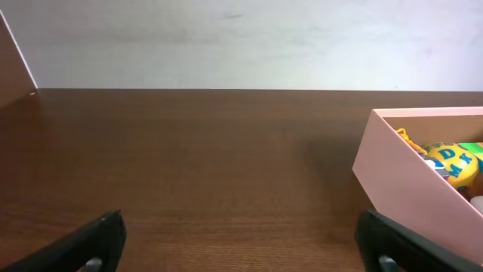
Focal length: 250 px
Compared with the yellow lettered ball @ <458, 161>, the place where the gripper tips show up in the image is lower.
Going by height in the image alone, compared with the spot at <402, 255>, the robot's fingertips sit higher.
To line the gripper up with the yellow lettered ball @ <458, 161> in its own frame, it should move 26 centimeters to the right and 8 centimeters down.
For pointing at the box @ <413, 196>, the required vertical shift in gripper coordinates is down.
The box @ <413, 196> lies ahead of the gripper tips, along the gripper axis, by 12 centimeters.
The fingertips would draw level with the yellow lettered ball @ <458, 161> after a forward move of 18 centimeters.
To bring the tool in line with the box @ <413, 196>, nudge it right.
